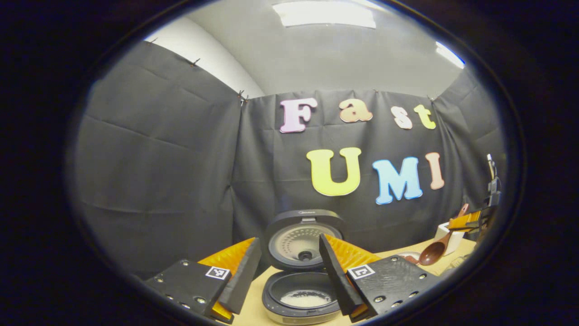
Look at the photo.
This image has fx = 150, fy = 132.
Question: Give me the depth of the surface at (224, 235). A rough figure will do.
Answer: Approximately 31 inches.

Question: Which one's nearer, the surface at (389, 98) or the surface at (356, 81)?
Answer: The surface at (389, 98).

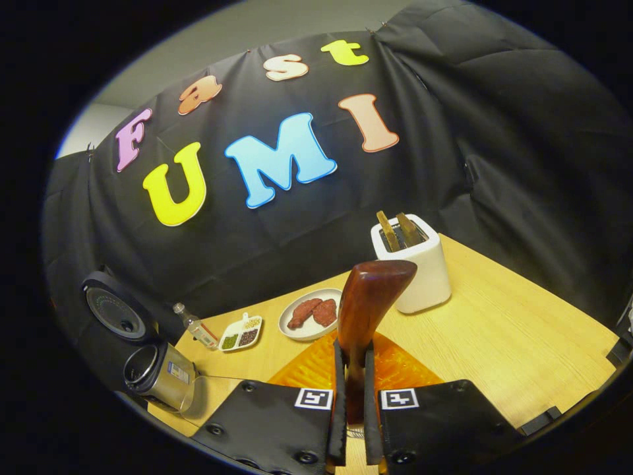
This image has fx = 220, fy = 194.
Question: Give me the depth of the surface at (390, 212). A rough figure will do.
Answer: Approximately 32 inches.

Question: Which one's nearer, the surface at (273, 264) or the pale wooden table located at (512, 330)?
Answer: The pale wooden table located at (512, 330).

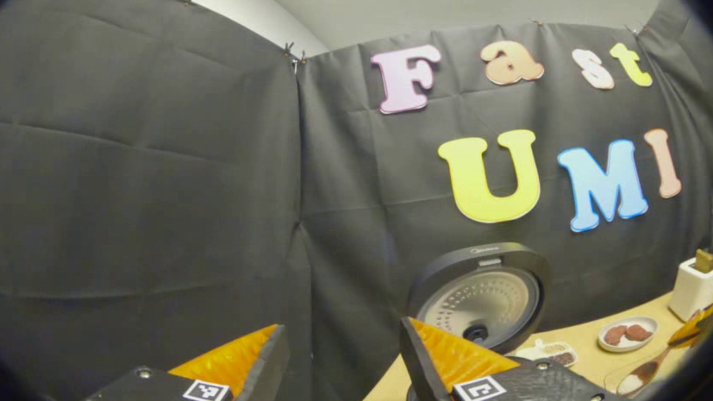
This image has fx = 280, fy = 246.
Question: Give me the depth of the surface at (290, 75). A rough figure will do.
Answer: Approximately 50 inches.

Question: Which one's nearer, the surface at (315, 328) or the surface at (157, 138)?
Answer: The surface at (157, 138).

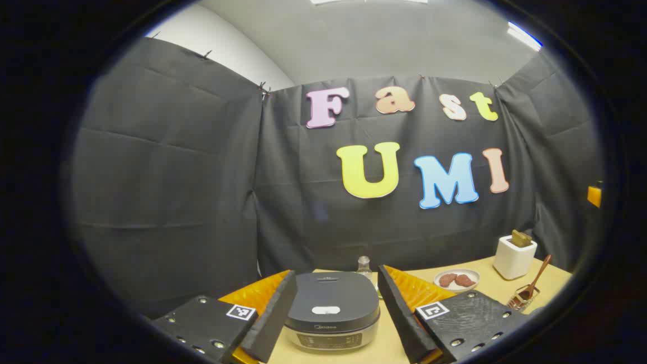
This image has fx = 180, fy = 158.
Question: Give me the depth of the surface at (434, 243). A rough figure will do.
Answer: Approximately 31 inches.

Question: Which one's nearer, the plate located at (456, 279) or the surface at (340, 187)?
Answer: The plate located at (456, 279).

